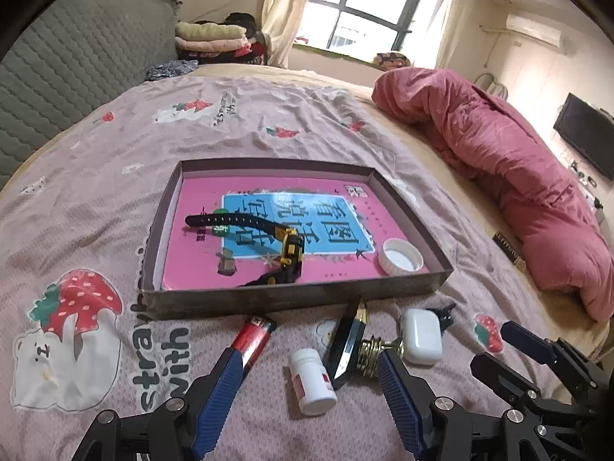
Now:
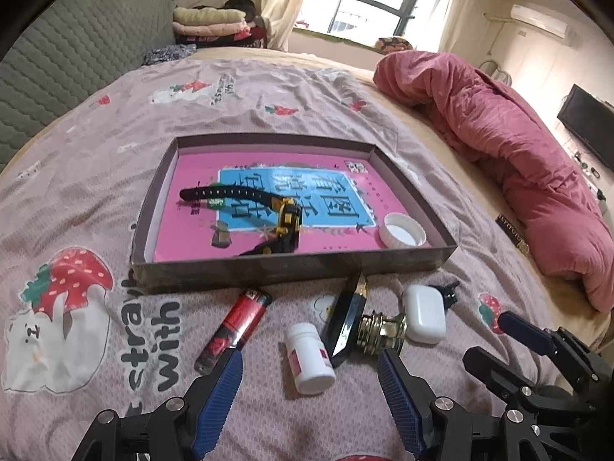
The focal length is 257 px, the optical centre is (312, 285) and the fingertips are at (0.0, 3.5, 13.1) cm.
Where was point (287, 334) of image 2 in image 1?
[290, 359]
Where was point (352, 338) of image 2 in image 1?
[352, 362]
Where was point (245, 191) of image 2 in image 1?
[249, 219]
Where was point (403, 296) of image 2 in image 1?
[401, 320]
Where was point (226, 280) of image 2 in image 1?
[232, 308]
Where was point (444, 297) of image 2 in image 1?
[440, 320]
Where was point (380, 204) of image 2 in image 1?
[379, 229]
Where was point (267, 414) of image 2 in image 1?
[273, 434]
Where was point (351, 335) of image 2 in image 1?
[351, 359]
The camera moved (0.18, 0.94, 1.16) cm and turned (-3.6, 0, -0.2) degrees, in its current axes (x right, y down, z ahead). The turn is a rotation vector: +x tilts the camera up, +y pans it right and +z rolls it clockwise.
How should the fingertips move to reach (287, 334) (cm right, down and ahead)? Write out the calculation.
Same point in image 1: (290, 359)
Lens distortion: small
Without the rotation = (290, 359) rotated by (3.6, 0, 0.2) degrees = (290, 342)
Disparity in y = 342 − 334 = 8 px, too small to triangulate
Depth by eye ≈ 18.4 cm
Right of the camera = (x − centre x) × depth ÷ focal length = (287 − 312) × 18.4 ÷ 257 = -1.8 cm
Down from the camera = (y − centre y) × depth ÷ focal length = (334 − 285) × 18.4 ÷ 257 = 3.5 cm
From the fingertips = (right, down, depth) − fingertips = (-1.8, 3.5, 18.4) − (0.0, 3.5, 13.1) = (-1.8, 0.0, 5.3) cm
Would the fingertips close on that exact spot? no
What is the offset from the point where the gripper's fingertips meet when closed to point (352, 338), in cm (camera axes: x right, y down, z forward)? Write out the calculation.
Same point in image 1: (352, 362)
Lens distortion: small
Without the rotation = (352, 362) rotated by (3.6, 0, 0.2) degrees = (351, 345)
Disparity in y = 345 − 338 = 7 px, too small to triangulate
Depth by eye ≈ 19.0 cm
Right of the camera = (x − centre x) × depth ÷ focal length = (352 − 312) × 19.0 ÷ 257 = 3.0 cm
Down from the camera = (y − centre y) × depth ÷ focal length = (338 − 285) × 19.0 ÷ 257 = 3.9 cm
From the fingertips = (right, down, depth) − fingertips = (3.0, 3.9, 19.0) − (0.0, 3.5, 13.1) = (3.0, 0.4, 5.9) cm
Would the fingertips close on that exact spot? no
